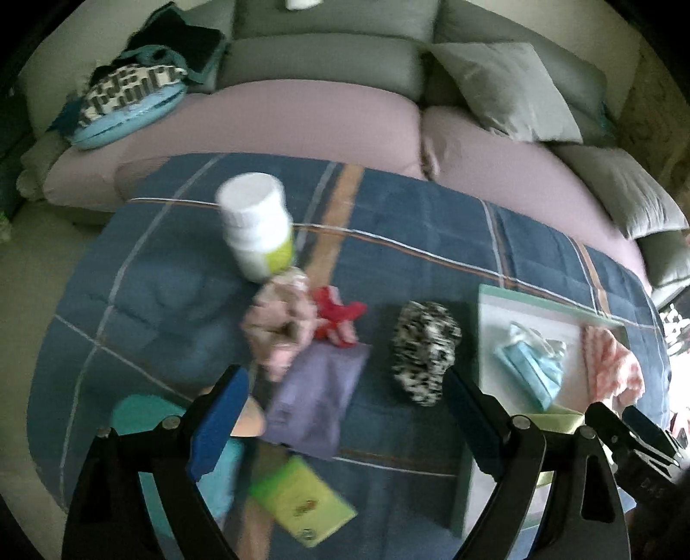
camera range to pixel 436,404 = 0.203 m.
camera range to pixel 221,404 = 0.083 m.
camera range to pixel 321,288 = 0.223 m.
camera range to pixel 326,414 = 0.187 m.
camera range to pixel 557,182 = 0.426 m.
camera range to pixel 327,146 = 0.409 m.
